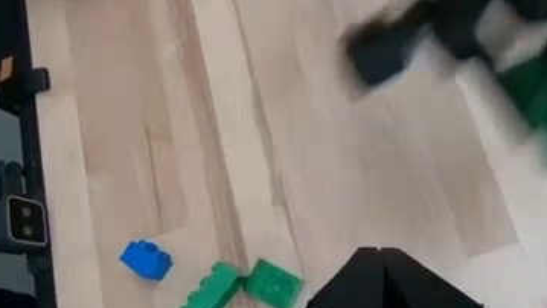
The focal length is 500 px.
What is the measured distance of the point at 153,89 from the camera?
1.730 feet

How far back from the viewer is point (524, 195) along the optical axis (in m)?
0.410

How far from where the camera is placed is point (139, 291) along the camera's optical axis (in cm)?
46.4

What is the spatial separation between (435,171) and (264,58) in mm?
205

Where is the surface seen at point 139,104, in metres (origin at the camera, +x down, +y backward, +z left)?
(-0.049, -0.525, 0.133)

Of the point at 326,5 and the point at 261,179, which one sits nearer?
the point at 261,179

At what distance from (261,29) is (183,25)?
0.279 feet

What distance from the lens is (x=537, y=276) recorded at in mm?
387

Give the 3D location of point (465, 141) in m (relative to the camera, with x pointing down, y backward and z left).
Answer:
(-0.012, -0.436, -0.177)

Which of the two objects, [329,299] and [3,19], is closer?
[329,299]

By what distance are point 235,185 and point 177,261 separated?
0.087 m

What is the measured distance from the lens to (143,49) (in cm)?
54.5

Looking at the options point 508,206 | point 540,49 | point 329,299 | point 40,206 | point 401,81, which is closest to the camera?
point 329,299

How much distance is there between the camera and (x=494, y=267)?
39.7cm

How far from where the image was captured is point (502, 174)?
0.420 m

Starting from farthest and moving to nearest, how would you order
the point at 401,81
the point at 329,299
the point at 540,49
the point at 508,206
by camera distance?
1. the point at 401,81
2. the point at 508,206
3. the point at 540,49
4. the point at 329,299

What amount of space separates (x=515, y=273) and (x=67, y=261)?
410 millimetres

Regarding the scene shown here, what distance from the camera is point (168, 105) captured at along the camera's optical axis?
1.696ft

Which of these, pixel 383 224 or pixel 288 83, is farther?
pixel 288 83

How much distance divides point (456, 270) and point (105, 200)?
0.336 meters

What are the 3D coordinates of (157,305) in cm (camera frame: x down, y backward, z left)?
(13.7, -45.6, 10.3)

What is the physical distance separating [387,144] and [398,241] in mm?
91

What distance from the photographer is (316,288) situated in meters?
0.427
